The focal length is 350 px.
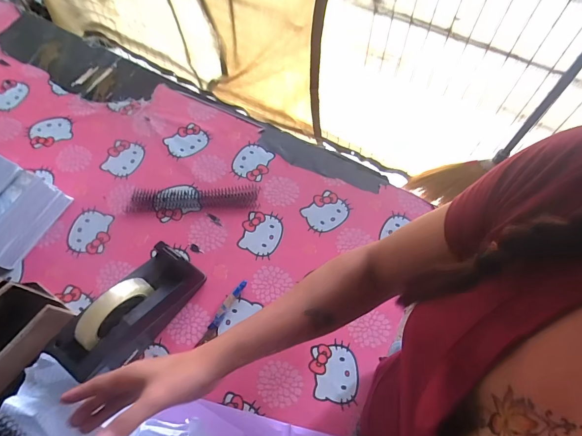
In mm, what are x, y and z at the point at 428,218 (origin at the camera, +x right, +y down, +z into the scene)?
(151, 0, 377)

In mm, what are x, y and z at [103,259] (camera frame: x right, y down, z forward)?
(-326, 72, 619)

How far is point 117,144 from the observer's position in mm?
729

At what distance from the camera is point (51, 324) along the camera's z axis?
522 mm

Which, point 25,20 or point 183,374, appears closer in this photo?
point 183,374

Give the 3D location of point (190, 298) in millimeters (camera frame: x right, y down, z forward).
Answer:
(-165, 133, 580)

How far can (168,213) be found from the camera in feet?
2.144

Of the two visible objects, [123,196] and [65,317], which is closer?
[65,317]

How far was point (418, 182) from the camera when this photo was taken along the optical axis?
5.086 ft

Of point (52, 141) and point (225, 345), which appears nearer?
point (225, 345)

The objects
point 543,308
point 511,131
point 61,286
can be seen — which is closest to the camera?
point 543,308

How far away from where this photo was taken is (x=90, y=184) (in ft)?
2.253

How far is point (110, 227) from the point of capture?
2.119ft

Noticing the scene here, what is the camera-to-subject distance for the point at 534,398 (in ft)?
0.640

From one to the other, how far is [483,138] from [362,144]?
1.667 feet

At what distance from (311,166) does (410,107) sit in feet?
2.687

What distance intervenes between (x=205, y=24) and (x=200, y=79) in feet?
1.209

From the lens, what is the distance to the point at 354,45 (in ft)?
3.955

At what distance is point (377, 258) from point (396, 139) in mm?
1205

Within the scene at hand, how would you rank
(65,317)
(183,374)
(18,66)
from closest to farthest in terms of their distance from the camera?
(183,374) → (65,317) → (18,66)

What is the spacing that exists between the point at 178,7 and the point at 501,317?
1695 millimetres

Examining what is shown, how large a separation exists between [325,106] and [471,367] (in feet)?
4.732

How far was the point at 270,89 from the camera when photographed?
5.246 feet
